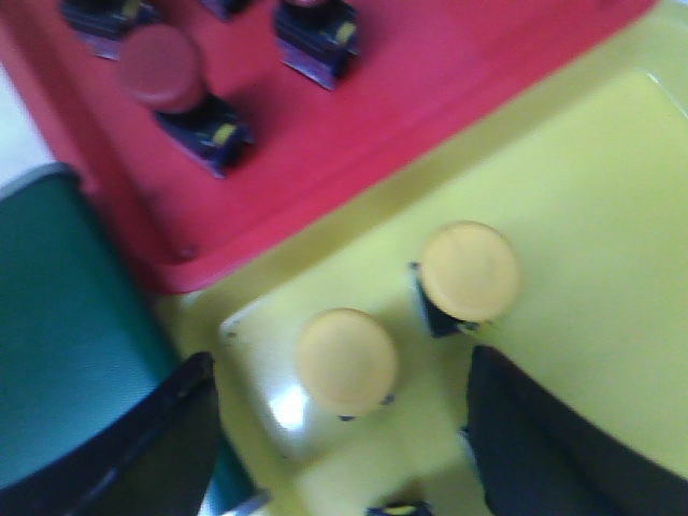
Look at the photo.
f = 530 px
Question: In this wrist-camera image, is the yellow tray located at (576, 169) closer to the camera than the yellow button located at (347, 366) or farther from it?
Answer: farther

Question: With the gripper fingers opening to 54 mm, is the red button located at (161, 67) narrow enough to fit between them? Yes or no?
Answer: yes

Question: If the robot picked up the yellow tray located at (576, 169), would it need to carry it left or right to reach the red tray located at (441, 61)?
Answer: left

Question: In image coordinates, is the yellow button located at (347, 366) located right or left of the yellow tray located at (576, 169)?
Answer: left

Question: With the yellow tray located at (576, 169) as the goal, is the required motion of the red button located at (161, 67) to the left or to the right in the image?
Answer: right

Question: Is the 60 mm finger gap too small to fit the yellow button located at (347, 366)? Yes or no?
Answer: no

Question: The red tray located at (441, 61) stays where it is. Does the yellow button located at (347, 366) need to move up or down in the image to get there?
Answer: up

